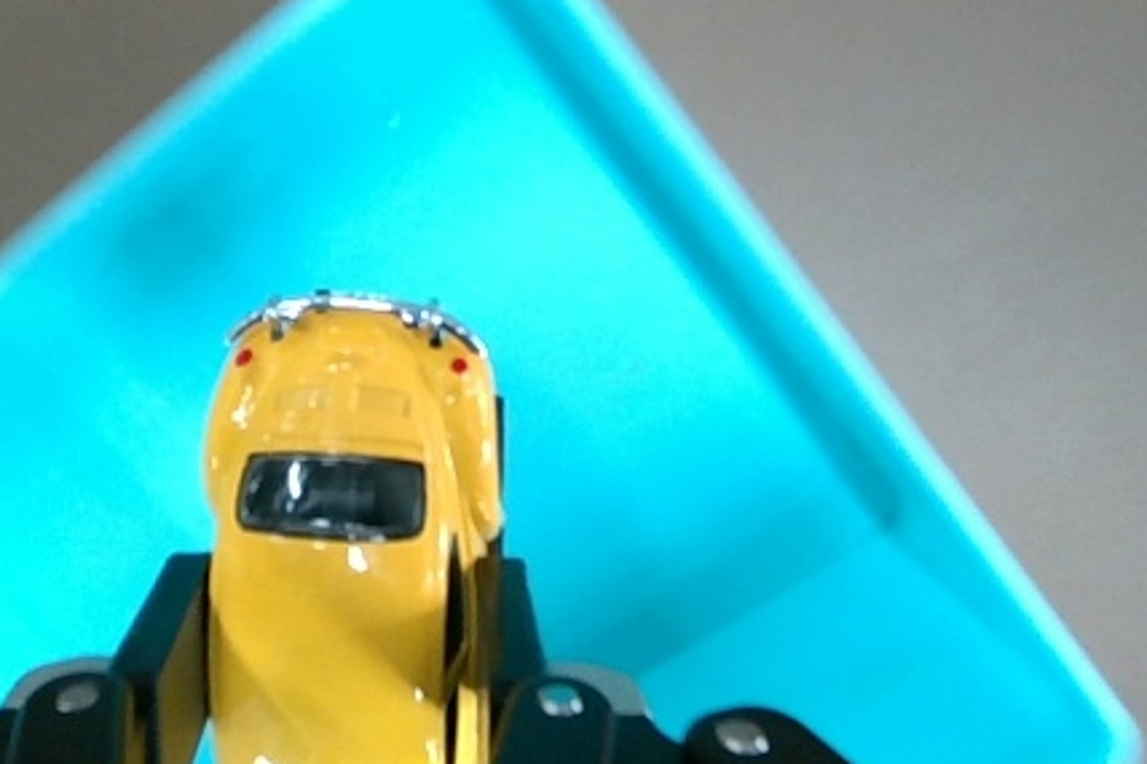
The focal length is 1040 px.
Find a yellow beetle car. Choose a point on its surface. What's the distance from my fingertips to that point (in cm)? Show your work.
Where the fingertips would meet: at (351, 617), depth ≈ 16.4 cm
Yellow beetle car: at (355, 416), depth ≈ 14.4 cm
Ahead = object depth - fingertip depth = 14.4 - 16.4 = -2.0 cm
Right of the fingertips ≈ 0.2 cm
Down from the fingertips ≈ -3.5 cm
Straight-line distance = sqrt(ahead^2 + right^2 + down^2) = sqrt((-2.0)^2 + 0.2^2 + (-3.5)^2) = 4.0 cm
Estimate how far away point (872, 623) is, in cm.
29.2
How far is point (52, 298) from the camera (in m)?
0.32
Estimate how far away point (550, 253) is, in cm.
30.7
